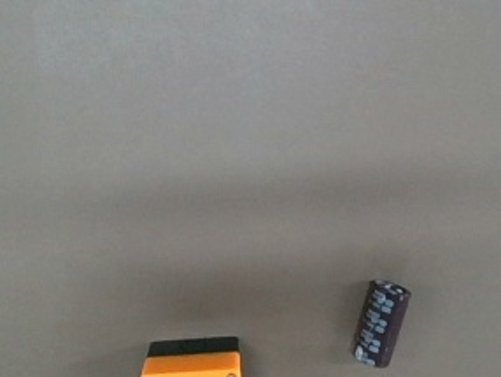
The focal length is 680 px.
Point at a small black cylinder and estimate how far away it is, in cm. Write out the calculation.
Position in the image: (382, 321)
Edges: (367, 365), (391, 283)
Span in pixels = √((391 − 367)² + (365 − 283)²) = 85 px
True span ≈ 6.7 cm
Depth = focal length × true span / span in pixels = 680 × 6.7 / 85 = 53.6 cm
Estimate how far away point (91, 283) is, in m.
0.531
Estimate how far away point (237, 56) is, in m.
0.512
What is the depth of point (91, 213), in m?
0.523
